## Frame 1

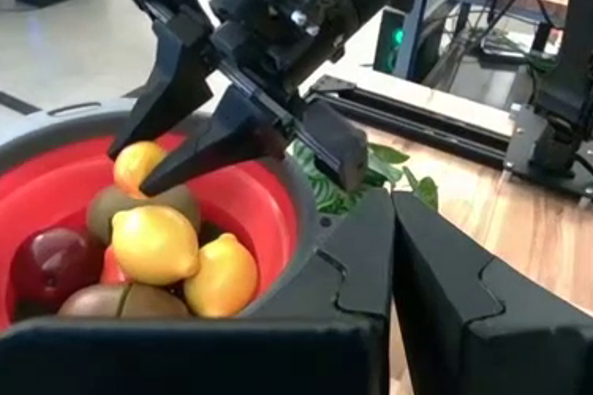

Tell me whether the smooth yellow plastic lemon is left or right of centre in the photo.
Left
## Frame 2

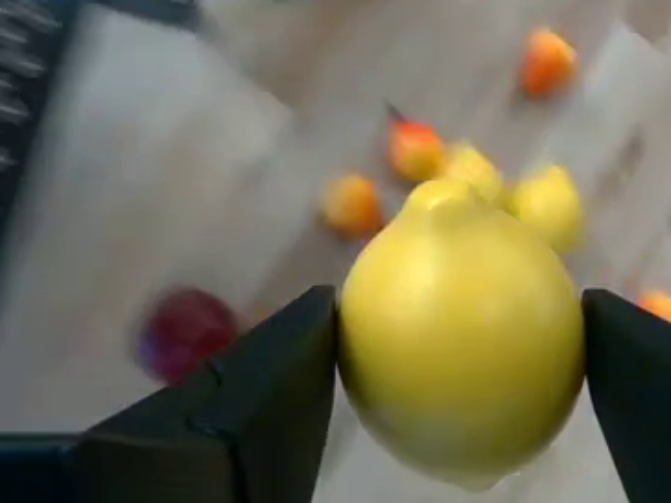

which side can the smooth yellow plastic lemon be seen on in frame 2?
Right
